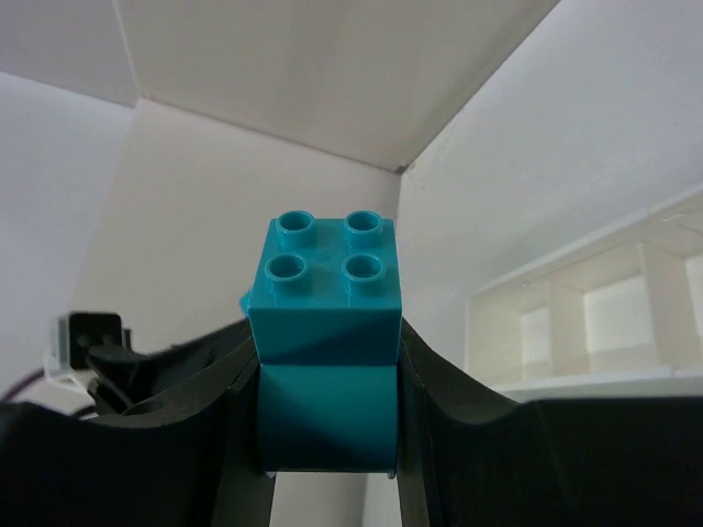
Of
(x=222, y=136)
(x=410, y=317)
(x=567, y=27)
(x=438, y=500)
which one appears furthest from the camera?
(x=222, y=136)

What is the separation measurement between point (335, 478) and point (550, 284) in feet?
2.015

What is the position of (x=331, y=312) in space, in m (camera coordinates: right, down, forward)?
(-0.005, 0.009, 0.090)

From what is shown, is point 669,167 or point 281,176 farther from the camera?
point 281,176

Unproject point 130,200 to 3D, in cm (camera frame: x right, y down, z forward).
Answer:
(-40.6, -12.1, 78.3)

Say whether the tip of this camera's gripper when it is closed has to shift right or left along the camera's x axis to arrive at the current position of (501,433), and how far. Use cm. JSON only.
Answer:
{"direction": "right", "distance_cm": 1.9}

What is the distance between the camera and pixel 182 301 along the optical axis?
77.2 cm

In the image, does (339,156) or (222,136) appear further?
(339,156)

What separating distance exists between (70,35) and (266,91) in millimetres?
328

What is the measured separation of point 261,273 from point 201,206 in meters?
0.777

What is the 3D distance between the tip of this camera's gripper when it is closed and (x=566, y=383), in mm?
205

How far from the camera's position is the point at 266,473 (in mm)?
102

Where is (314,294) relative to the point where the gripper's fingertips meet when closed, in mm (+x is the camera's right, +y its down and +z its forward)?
(-3, -13, -56)

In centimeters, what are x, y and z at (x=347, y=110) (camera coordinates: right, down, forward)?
(-1.1, -28.1, 77.7)

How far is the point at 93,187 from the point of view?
2.707ft

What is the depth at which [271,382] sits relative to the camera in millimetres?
98

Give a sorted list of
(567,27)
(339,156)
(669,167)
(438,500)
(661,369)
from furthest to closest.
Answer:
(339,156) > (567,27) > (669,167) > (661,369) > (438,500)

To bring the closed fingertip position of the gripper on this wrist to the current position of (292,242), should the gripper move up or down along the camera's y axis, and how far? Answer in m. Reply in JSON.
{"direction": "up", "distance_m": 0.025}

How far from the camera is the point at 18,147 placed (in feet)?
2.634

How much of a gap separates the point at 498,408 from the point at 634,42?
0.429 m

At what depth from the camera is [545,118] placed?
46.7 centimetres

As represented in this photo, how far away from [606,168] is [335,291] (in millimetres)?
363

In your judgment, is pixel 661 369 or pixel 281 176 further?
pixel 281 176

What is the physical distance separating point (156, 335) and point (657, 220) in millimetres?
731

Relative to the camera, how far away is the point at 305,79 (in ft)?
2.352

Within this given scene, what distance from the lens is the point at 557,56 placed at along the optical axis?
1.537ft

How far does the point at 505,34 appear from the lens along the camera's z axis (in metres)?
0.552
